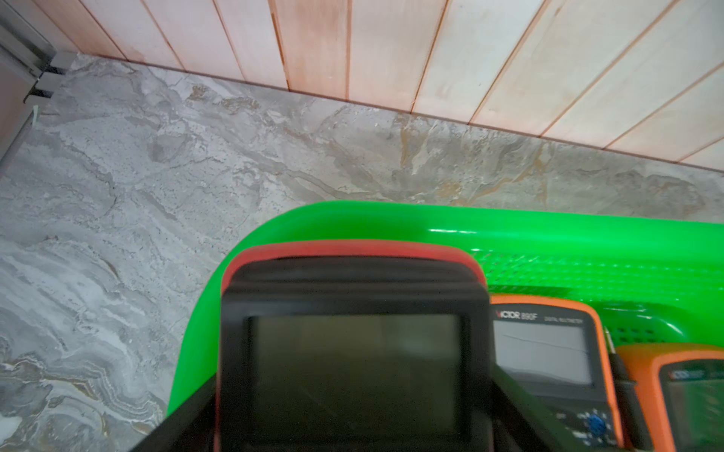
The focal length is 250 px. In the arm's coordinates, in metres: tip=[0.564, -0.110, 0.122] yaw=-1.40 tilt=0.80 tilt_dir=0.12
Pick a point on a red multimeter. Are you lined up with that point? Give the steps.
Red multimeter: pixel (352, 274)
Spot straight below the gripper: (349, 348)
Gap right in the picture ≈ -0.002 m
Gap up in the picture ≈ 0.028 m
Picture right, in the arm's axes = (cos(yaw), sin(yaw)) = (cos(-1.40), sin(-1.40)) = (0.170, -0.985)
Picture up, in the arm's axes = (-sin(yaw), cos(yaw)) = (0.985, 0.170)
Move = gap right × picture right + gap up × picture up = -0.002 × (0.170, -0.985) + 0.028 × (0.985, 0.170) = (0.027, 0.007) m
New position = tip + move = (0.564, -0.110) + (0.027, 0.007) = (0.591, -0.103) m
Length of the move = √(0.027² + 0.007²) = 0.028 m
Lined up (within 0.02 m)? 0.028 ≥ 0.02, so no
